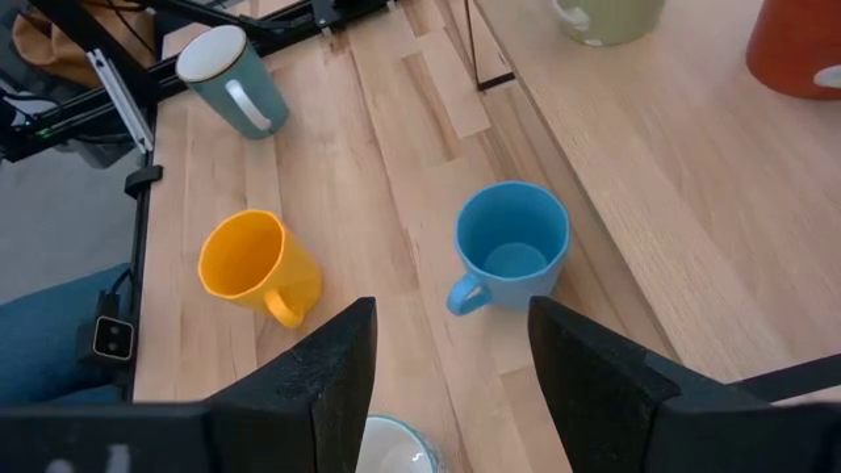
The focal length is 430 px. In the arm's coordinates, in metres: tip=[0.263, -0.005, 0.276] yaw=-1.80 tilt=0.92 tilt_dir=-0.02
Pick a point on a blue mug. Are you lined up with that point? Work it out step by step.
Blue mug: at (513, 224)
Spot straight below the gripper: (521, 434)
Offset right in the image ~ 0.017 m
Offset up in the image ~ 0.170 m
Image right, in the arm's axes = (cos(yaw), sin(yaw)) = (cos(-1.80), sin(-1.80)) = (-0.227, -0.974)
Image up, in the arm's axes = (-sin(yaw), cos(yaw)) = (0.974, -0.227)
Move = offset right * image right + offset up * image up = 0.017 * (-0.227, -0.974) + 0.170 * (0.974, -0.227) = (0.162, -0.055) m
New position = tip + move = (0.263, -0.005) + (0.162, -0.055) = (0.425, -0.060) m
Distance to move = sqrt(0.162**2 + (-0.055)**2) = 0.171 m
Lined up (within 0.02 m)? 0.171 >= 0.02, so no
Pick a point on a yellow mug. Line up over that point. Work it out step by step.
Yellow mug: at (250, 248)
Spot straight below the gripper: (521, 434)
Offset right in the image ~ -0.243 m
Offset up in the image ~ 0.171 m
Image right, in the arm's axes = (cos(yaw), sin(yaw)) = (cos(-1.80), sin(-1.80)) = (-0.227, -0.974)
Image up, in the arm's axes = (-sin(yaw), cos(yaw)) = (0.974, -0.227)
Move = offset right * image right + offset up * image up = -0.243 * (-0.227, -0.974) + 0.171 * (0.974, -0.227) = (0.222, 0.198) m
New position = tip + move = (0.263, -0.005) + (0.222, 0.198) = (0.485, 0.193) m
Distance to move = sqrt(0.222**2 + 0.198**2) = 0.297 m
Lined up already (within 0.02 m)? 0.297 >= 0.02, so no
